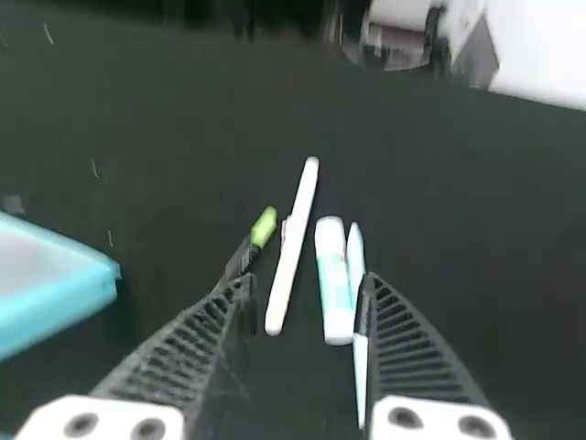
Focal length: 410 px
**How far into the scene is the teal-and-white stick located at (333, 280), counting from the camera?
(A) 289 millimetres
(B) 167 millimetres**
(A) 289 millimetres

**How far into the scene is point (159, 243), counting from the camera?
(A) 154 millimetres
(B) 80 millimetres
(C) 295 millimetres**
(C) 295 millimetres

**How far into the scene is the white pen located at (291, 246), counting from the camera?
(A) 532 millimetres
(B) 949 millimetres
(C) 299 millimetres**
(C) 299 millimetres

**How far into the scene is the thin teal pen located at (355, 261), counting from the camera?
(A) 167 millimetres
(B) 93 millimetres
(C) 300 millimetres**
(C) 300 millimetres

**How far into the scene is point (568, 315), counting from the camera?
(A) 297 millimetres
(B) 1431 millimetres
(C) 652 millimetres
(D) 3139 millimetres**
(A) 297 millimetres

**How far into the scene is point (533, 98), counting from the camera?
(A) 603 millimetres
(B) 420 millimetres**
(B) 420 millimetres

